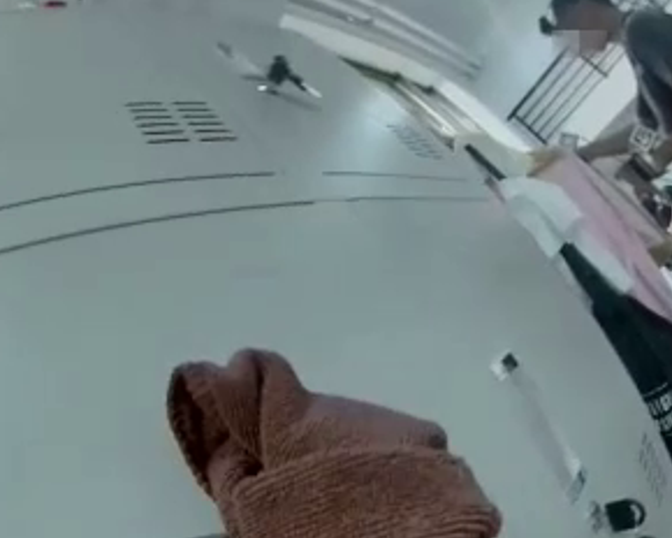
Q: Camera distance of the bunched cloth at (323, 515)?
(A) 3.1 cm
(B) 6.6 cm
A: (B)
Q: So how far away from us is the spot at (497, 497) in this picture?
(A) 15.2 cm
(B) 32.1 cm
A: (A)
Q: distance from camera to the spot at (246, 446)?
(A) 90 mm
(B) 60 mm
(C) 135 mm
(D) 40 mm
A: (A)
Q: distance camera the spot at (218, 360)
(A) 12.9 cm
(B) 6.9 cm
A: (A)
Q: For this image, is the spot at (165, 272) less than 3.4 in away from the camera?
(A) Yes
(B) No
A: (B)
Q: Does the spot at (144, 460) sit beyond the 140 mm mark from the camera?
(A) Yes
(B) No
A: (B)
